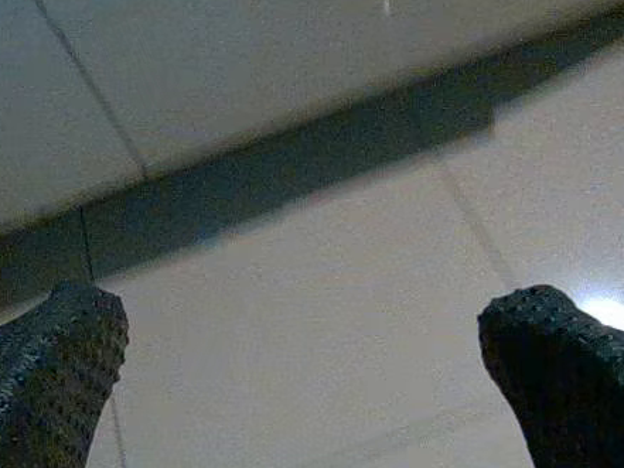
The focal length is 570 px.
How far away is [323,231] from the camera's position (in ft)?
2.75

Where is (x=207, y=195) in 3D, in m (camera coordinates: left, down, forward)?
(0.164, -0.059, 0.885)

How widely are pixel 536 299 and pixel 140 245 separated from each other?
0.82m

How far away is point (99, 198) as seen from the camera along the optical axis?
0.90m

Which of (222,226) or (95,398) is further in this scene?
(222,226)

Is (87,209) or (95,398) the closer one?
(95,398)

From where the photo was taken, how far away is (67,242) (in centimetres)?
87.9

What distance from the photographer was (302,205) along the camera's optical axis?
860mm

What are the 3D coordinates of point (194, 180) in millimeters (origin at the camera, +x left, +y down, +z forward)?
(187, -85, 899)

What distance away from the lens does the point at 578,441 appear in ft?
0.25

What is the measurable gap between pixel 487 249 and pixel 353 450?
0.32 metres

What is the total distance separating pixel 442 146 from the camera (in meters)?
0.88

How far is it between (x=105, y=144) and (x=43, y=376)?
2.571ft

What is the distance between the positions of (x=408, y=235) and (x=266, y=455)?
1.168 ft

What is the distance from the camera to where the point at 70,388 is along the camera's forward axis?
76mm

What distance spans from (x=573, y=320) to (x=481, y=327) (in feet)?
0.08

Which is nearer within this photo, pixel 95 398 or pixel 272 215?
pixel 95 398

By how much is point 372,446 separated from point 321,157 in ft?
1.42

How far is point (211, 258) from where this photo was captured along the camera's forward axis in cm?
83.8

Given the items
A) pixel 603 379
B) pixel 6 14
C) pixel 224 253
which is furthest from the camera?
pixel 224 253

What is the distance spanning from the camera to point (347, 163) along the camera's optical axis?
882mm

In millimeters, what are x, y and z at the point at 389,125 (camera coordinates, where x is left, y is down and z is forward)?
(-119, -168, 902)

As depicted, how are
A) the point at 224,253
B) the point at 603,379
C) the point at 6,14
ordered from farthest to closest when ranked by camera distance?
1. the point at 224,253
2. the point at 6,14
3. the point at 603,379
